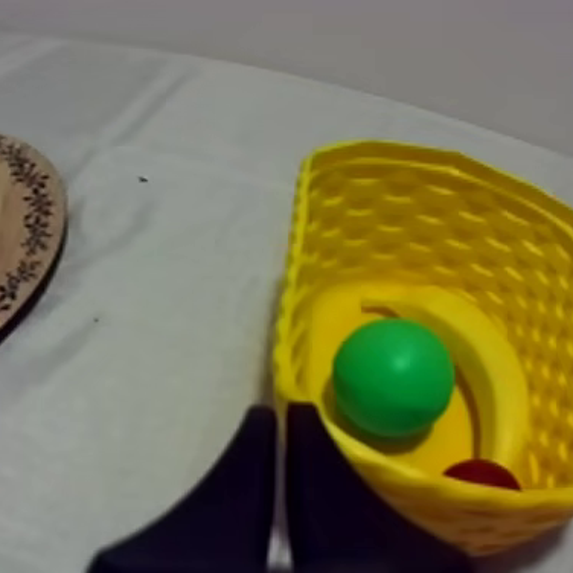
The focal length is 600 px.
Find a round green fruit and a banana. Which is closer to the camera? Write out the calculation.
Round green fruit: pixel (392, 377), depth ≈ 28.5 cm
Banana: pixel (488, 366), depth ≈ 33.1 cm
Comparison: 28.5 < 33.1
Closer to the camera: round green fruit
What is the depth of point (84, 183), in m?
0.44
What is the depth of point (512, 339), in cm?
37.0
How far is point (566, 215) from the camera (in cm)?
33.6
